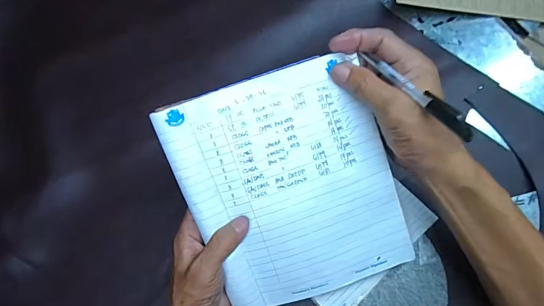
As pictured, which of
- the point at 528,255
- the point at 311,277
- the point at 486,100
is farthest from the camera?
the point at 486,100

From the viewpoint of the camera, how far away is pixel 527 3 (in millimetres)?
439

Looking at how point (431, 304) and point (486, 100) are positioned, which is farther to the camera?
point (486, 100)

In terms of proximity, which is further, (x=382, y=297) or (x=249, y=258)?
(x=382, y=297)

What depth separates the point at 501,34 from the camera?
427mm

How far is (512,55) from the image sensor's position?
0.417 metres

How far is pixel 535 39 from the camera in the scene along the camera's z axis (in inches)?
17.66

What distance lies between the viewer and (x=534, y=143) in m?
0.381

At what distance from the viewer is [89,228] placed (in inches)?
16.10

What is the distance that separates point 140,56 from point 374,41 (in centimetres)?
33.3

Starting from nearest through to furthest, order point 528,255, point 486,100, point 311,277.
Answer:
point 528,255
point 311,277
point 486,100

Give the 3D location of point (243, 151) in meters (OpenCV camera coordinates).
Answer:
(-0.024, 0.000, 0.296)

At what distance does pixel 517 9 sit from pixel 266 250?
431mm

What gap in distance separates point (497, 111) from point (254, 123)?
0.981ft

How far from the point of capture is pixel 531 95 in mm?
402

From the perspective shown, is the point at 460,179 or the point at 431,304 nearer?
the point at 460,179

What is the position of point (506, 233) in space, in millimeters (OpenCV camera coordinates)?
(191, 65, 269)

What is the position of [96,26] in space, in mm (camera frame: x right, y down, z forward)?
(-222, -159, 463)

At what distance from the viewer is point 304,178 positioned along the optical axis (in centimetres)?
30.6

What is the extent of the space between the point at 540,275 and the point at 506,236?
0.123ft

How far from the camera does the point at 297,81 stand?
300mm

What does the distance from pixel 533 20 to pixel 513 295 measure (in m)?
0.355

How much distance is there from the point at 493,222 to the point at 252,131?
8.38 inches
